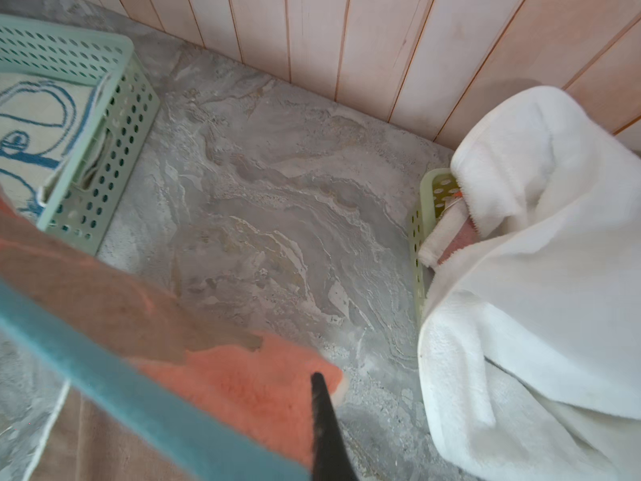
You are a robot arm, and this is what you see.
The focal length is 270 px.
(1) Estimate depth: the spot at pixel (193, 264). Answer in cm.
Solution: 30.0 cm
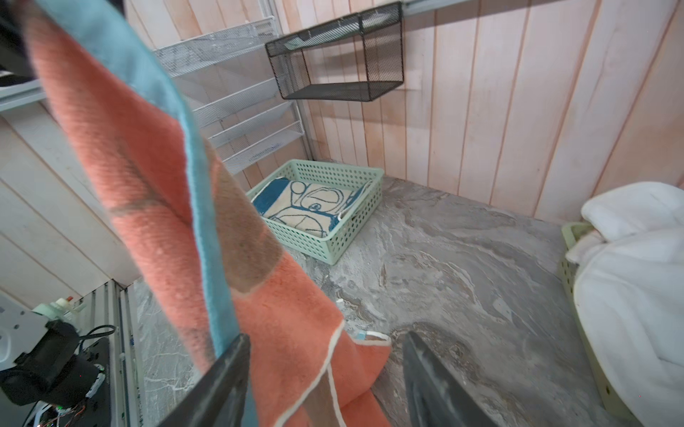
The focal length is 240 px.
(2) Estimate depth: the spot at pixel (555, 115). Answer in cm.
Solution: 38.6 cm
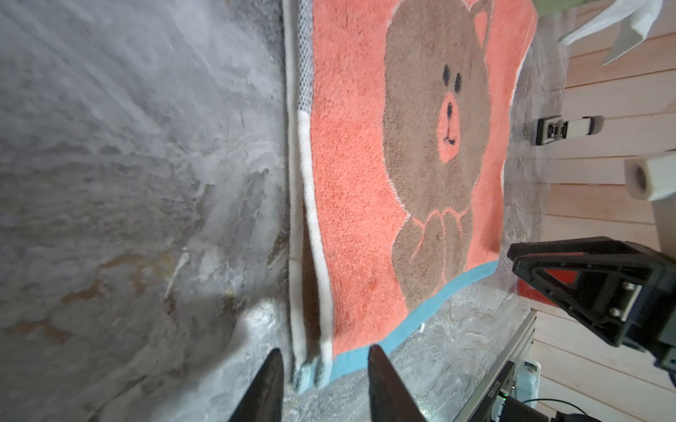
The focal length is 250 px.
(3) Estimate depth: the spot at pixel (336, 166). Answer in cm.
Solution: 11.1 cm
